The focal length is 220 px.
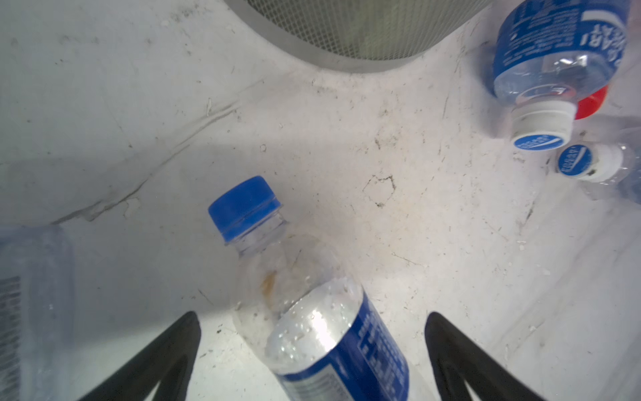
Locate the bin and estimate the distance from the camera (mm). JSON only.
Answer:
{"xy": [364, 34], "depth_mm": 119}

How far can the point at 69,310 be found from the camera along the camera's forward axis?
0.113 metres

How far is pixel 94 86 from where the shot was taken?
0.389ft

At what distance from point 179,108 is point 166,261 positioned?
0.265ft

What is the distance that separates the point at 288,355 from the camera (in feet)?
0.288

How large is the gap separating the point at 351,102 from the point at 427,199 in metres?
0.087

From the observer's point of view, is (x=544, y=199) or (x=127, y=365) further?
(x=544, y=199)

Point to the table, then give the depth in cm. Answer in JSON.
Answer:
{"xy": [346, 156], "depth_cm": 15.4}

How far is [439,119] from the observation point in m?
0.175

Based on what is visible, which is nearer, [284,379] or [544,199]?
[284,379]

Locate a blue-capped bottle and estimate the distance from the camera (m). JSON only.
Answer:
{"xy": [312, 312], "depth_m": 0.090}

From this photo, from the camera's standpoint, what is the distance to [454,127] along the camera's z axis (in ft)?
0.585

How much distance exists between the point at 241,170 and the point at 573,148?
0.904ft

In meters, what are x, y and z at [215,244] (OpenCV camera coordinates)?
(-0.058, 0.026, 0.131)

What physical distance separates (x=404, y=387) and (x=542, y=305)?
0.187 metres

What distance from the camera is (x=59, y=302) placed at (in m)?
0.112

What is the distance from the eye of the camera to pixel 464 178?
0.179 m

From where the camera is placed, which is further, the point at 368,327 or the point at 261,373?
the point at 261,373

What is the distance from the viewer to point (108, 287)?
11.7cm

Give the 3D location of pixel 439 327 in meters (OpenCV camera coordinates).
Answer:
(0.049, 0.048, 0.089)
